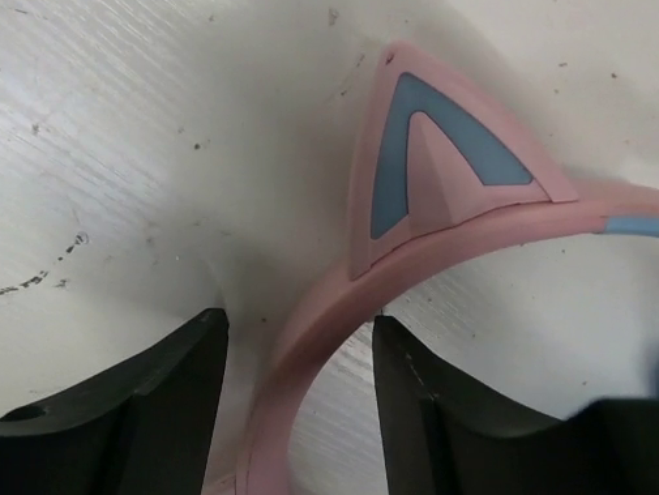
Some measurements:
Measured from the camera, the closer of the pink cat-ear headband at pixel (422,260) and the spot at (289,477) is the pink cat-ear headband at pixel (422,260).
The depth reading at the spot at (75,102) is 12.0 cm.
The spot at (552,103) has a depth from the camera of 13.3 cm.
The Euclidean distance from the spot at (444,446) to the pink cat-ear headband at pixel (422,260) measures 5.8 cm.
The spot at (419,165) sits 11.1 cm from the camera.
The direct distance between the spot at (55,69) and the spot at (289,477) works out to 14.4 cm.
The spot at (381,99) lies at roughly 10.9 cm from the camera.
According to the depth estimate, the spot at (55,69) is 11.7 cm from the camera.
